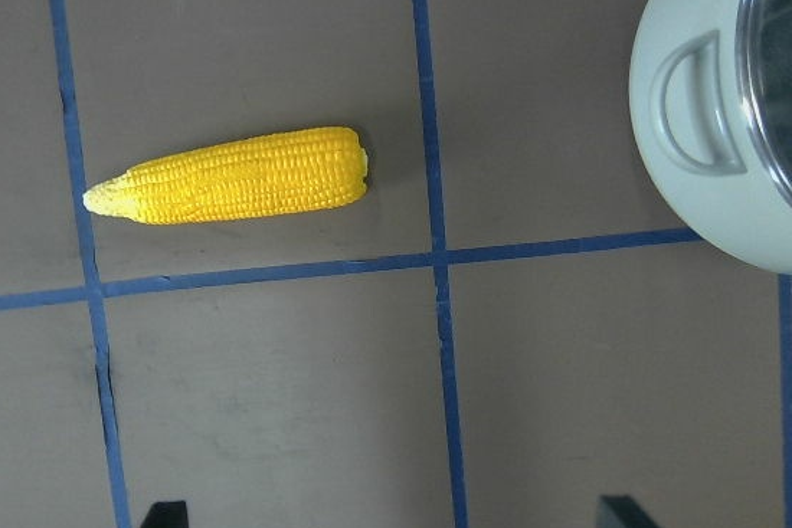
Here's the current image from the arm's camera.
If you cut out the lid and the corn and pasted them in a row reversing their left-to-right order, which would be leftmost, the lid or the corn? the lid
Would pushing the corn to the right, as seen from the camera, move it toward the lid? yes
